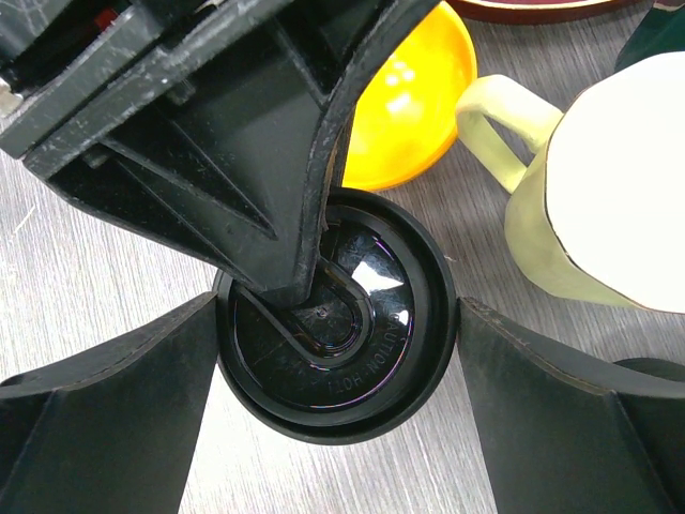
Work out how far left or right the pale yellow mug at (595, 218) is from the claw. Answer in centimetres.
8.2 centimetres to the right.
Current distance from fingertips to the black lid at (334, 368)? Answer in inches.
0.9 inches.
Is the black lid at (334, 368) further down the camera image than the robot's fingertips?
Yes.
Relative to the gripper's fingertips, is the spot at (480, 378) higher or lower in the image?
Lower.
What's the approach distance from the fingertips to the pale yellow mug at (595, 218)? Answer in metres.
0.012 metres.
